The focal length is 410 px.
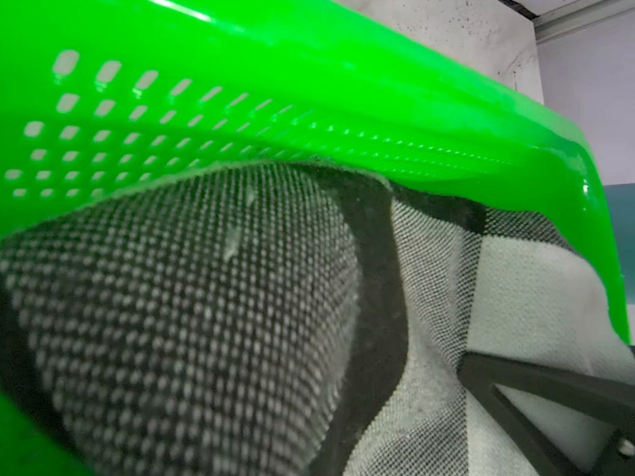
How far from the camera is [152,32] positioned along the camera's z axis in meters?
0.066

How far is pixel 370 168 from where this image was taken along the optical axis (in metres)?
0.167

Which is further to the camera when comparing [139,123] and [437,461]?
[437,461]

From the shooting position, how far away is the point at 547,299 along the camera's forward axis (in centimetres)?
19.6

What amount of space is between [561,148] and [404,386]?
139mm

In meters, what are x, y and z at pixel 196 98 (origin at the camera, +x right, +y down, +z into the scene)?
(-0.027, -0.029, 0.084)

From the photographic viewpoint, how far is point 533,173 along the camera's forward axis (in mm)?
244

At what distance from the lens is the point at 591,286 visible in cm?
20.4

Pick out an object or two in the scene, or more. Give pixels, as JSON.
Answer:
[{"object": "scarf", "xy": [177, 320]}]

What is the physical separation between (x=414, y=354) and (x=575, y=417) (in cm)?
6.6

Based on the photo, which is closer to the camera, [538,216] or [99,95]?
[99,95]

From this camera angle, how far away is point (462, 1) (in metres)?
0.388

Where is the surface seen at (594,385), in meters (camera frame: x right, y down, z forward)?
(0.103, 0.051, 0.180)

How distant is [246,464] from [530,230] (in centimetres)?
18.5

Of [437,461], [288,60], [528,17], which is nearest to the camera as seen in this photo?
[288,60]

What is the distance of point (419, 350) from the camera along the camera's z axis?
0.183 m

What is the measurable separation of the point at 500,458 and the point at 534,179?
0.136 meters

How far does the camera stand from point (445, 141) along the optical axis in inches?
6.74
